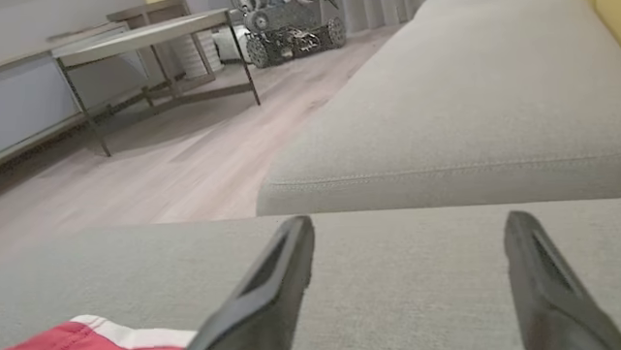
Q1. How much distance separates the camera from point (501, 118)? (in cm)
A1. 57.1

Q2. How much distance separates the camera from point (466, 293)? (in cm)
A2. 28.0

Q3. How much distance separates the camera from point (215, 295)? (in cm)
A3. 37.1

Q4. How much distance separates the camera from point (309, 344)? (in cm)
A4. 28.6

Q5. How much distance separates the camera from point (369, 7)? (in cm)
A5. 371.8

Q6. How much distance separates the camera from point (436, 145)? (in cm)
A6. 57.7

